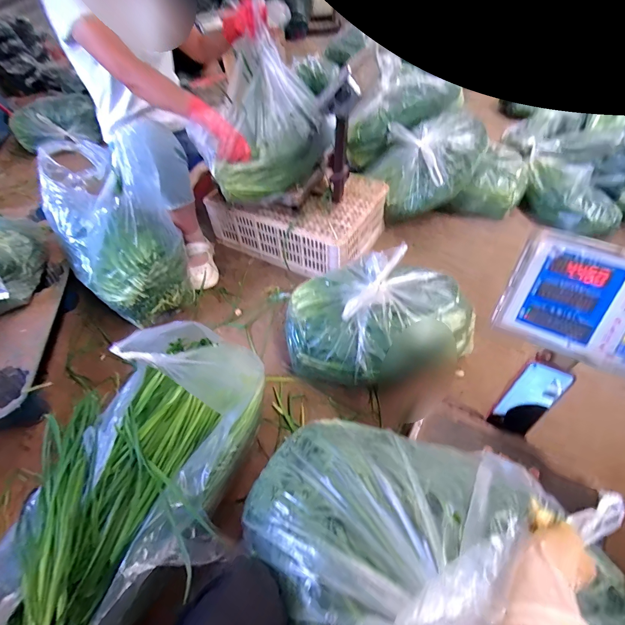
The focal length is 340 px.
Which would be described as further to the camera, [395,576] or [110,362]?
[110,362]

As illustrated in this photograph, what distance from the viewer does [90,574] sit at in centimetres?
46.7

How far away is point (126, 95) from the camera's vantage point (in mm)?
1040

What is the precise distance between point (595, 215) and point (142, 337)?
4.704 ft

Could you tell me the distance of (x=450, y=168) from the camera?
1163 millimetres

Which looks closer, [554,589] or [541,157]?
[554,589]

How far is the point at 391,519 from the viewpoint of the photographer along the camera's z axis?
384 mm

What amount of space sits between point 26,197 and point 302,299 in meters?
1.662

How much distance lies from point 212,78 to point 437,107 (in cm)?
119.6

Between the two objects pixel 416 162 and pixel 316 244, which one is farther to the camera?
pixel 416 162

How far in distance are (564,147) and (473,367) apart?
106.9 centimetres

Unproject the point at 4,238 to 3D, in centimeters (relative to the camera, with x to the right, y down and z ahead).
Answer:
(-83.6, -19.9, 91.9)

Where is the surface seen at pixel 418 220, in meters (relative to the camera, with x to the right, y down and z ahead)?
(0.429, -0.372, 1.376)

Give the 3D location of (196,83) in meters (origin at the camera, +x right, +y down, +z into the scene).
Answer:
(-0.605, -1.200, 1.774)

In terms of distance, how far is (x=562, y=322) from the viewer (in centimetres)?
46.0

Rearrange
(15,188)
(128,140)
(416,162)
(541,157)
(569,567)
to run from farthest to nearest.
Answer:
(15,188), (541,157), (416,162), (128,140), (569,567)

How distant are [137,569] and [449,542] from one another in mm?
389

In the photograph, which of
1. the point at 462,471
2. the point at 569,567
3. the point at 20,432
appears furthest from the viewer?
the point at 20,432

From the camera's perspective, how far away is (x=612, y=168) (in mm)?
1192

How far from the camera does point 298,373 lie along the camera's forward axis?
92.0 centimetres

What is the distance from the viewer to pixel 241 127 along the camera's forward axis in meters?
0.933

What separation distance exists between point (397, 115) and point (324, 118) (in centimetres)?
32.5

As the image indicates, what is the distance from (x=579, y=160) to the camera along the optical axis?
4.203 feet
